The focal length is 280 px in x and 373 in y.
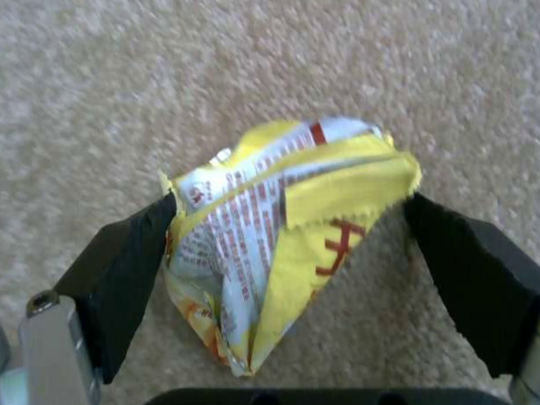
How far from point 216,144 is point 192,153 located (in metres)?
0.012

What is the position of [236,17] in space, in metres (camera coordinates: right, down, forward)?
(-0.017, -0.072, 0.146)

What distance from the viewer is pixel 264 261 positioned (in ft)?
0.374

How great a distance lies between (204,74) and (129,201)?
60 mm

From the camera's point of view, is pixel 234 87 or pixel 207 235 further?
pixel 234 87

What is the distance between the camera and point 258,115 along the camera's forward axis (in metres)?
0.138

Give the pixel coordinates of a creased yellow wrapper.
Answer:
(292, 227)

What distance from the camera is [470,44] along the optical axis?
137mm

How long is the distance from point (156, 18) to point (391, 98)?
125 millimetres

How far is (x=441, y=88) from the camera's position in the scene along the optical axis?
5.30 inches

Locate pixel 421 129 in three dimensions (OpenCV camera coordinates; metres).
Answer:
(0.070, -0.026, 0.132)

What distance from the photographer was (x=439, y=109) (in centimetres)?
13.3

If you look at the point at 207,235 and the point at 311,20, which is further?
the point at 311,20

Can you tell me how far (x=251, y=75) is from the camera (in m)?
0.142

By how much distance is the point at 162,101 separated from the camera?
14.5 centimetres

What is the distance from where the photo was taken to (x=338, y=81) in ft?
0.449

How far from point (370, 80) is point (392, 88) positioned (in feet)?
0.035
